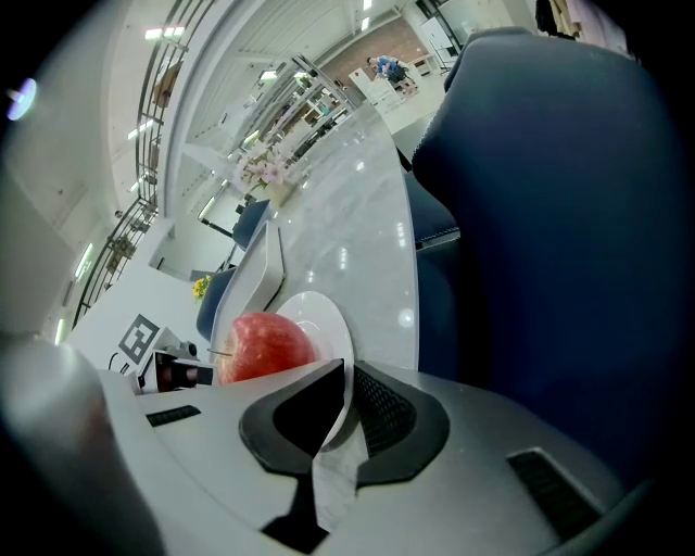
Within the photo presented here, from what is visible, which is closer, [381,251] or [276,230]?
[381,251]

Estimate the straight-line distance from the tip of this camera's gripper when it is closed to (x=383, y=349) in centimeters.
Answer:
3.2

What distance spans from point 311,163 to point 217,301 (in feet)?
2.169

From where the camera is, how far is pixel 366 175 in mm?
200

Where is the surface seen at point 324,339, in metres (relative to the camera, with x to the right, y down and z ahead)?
(-0.020, 0.048, 0.131)

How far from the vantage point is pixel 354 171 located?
230 millimetres

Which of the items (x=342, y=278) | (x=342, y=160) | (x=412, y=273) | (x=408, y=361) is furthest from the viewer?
(x=342, y=160)

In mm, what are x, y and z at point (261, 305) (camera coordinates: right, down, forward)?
(-140, 38, 243)

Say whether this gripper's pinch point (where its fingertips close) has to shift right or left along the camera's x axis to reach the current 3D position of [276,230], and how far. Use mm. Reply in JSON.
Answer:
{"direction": "left", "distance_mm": 161}

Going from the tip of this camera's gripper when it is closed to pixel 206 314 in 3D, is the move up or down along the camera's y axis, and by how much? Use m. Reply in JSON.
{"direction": "down", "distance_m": 0.084}

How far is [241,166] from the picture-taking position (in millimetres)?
401

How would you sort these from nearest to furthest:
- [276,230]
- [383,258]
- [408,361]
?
[408,361], [383,258], [276,230]

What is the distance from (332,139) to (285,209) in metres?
0.309

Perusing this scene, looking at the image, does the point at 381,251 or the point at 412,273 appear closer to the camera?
the point at 412,273

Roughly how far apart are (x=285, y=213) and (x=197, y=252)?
5.456 m

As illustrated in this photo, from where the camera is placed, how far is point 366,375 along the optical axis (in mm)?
88

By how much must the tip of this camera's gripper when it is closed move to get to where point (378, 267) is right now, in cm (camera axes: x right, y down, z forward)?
(3.1, -6.4, 2.3)

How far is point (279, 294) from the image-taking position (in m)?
0.230

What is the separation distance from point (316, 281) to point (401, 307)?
4.10 inches

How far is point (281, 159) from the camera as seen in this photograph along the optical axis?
0.391 metres

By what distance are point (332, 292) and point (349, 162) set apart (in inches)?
9.97

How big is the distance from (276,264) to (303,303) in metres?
0.122

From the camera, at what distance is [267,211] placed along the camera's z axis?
0.653 meters

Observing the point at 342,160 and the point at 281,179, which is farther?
the point at 281,179

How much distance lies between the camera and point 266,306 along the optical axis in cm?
25.1

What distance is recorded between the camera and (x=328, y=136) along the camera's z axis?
0.548 m

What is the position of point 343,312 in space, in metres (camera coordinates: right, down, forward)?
(-0.004, 0.025, 0.133)
